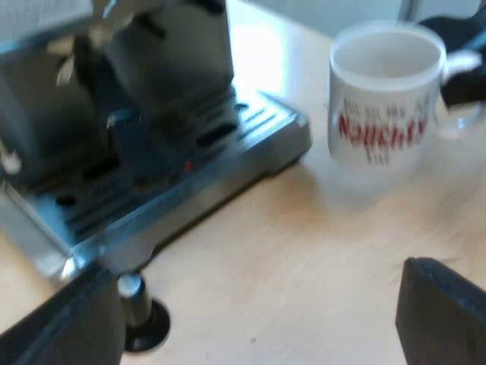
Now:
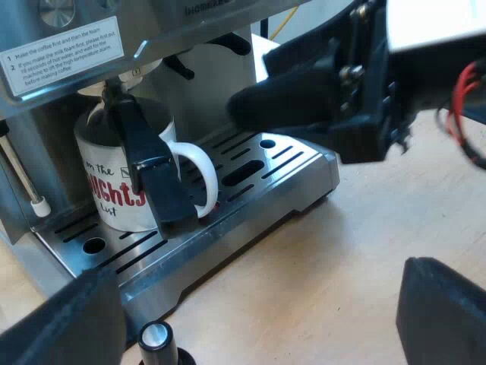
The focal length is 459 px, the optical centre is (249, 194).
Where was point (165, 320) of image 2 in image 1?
[140, 271]
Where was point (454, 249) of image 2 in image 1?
[418, 208]
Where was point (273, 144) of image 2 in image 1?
[248, 106]
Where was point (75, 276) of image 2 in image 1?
[49, 231]
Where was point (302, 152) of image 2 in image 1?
[276, 115]
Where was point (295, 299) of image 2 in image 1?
[265, 255]
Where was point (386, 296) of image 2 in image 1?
[352, 251]
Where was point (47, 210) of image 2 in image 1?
[18, 163]
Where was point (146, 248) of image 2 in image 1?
[118, 203]
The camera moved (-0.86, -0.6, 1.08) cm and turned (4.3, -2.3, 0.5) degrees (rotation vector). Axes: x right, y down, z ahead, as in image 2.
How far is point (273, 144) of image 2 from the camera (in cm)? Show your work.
Match in image 1: (248, 106)
Lens distortion: small
With the camera's turn undone = (248, 106) rotated by (-4.3, 2.3, -0.5) degrees = (266, 141)
Shift in x = 266 - 273 = -7 px, too small to triangulate
Depth by eye ≈ 52.4 cm
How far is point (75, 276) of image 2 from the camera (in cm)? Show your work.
Match in image 1: (49, 231)
Lens distortion: small
With the camera's turn undone = (49, 231) rotated by (-4.3, 2.3, -0.5) degrees = (69, 267)
Shift in y = 267 - 276 = -9 px, too small to triangulate
Depth by eye ≈ 38.1 cm
